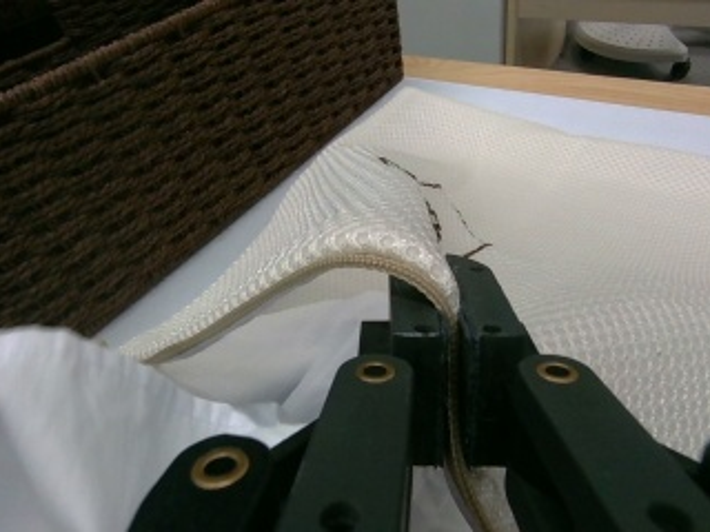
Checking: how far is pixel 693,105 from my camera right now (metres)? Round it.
Around 0.35 m.
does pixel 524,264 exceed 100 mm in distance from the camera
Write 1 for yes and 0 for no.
1
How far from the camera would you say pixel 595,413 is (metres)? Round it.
About 0.06 m from the camera.
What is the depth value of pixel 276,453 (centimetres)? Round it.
It's roughly 6 cm from the lens.
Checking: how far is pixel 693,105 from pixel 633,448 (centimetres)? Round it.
Looks like 40 cm.
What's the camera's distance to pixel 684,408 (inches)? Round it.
That's 7 in.
